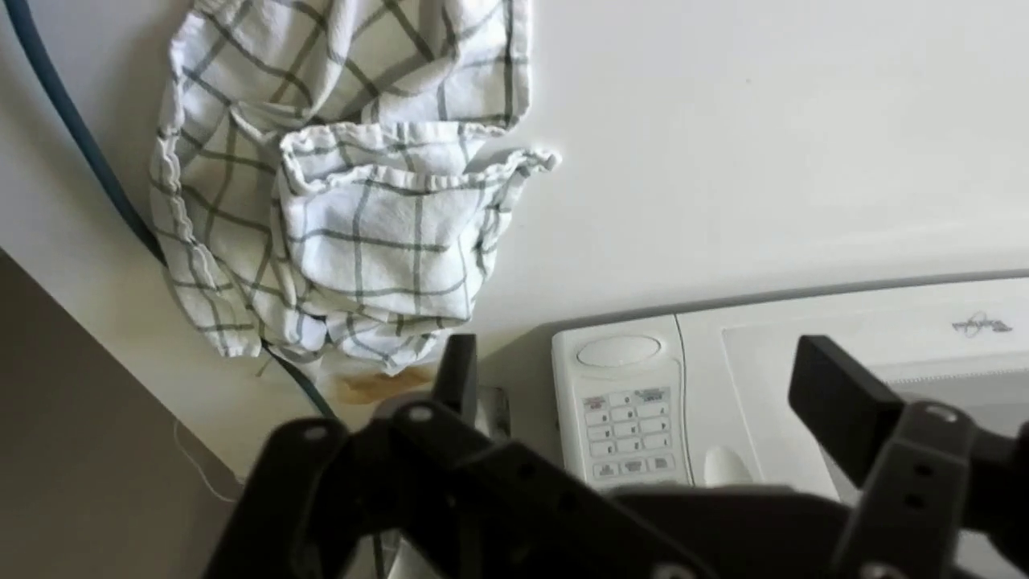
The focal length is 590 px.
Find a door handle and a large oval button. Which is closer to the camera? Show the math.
Door handle: at (728, 467), depth ≈ 39.7 cm
Large oval button: at (619, 351), depth ≈ 46.3 cm
Compare the depths: 39.7 < 46.3
Closer: door handle
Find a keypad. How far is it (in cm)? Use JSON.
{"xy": [629, 421], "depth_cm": 42.9}
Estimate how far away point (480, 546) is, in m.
0.10
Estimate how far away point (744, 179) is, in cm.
39.1
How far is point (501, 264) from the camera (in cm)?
44.2
